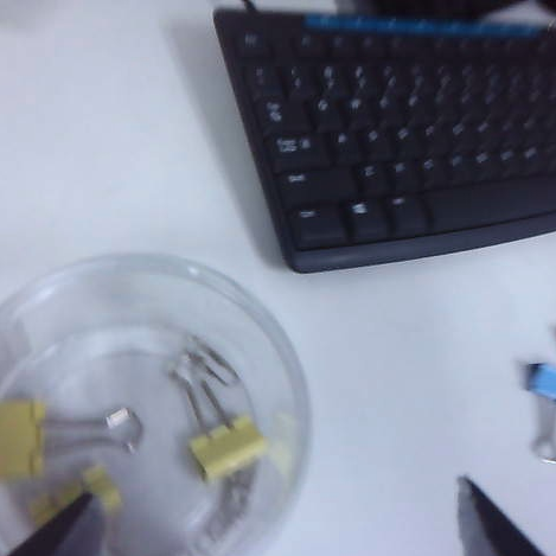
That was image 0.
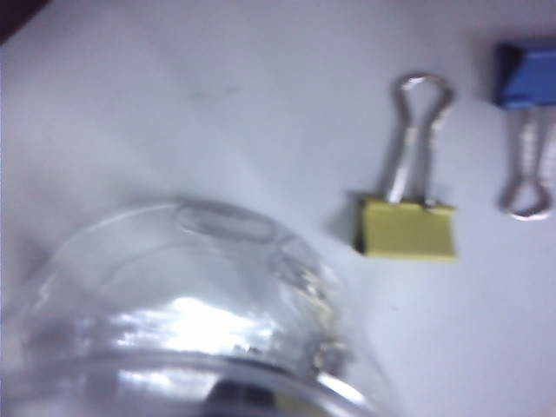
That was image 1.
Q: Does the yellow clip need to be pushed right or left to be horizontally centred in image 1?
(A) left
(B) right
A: (A) left
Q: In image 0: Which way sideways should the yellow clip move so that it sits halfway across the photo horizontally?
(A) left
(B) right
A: (B) right
